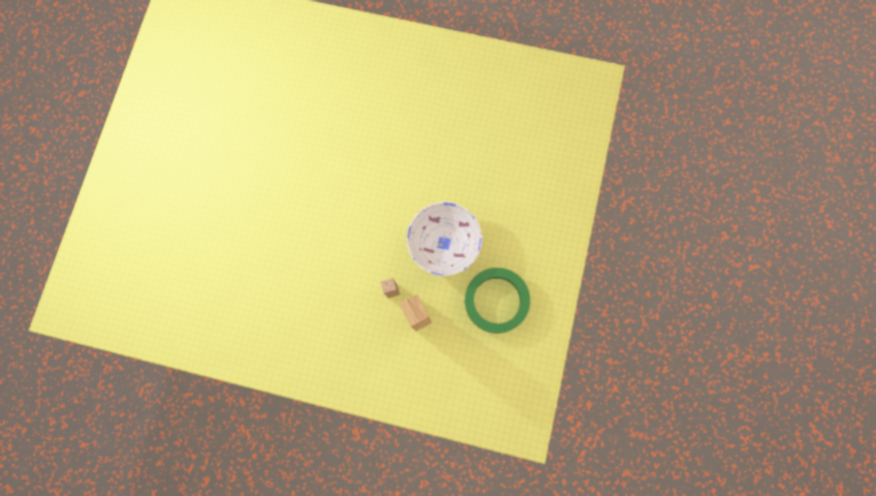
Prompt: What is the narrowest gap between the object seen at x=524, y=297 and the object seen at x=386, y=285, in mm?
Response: 107 mm

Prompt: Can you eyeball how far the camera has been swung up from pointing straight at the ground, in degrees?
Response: 11°

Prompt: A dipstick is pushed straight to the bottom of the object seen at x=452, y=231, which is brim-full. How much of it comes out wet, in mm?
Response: 43 mm

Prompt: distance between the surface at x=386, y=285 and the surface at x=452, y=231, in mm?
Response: 160 mm

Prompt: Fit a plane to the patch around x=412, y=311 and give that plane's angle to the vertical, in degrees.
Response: 90°

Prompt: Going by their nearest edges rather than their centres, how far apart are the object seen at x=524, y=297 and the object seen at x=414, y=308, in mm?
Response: 59 mm

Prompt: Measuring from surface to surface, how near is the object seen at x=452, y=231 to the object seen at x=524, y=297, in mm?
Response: 23 mm

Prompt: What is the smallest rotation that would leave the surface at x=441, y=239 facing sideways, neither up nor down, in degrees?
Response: 90°

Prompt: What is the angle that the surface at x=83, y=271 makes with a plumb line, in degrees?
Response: 90°

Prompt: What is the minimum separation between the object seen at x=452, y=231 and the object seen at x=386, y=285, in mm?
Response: 44 mm

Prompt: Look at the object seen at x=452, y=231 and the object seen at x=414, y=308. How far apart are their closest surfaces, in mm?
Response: 46 mm

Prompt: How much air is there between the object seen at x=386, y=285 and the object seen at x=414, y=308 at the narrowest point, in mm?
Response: 28 mm

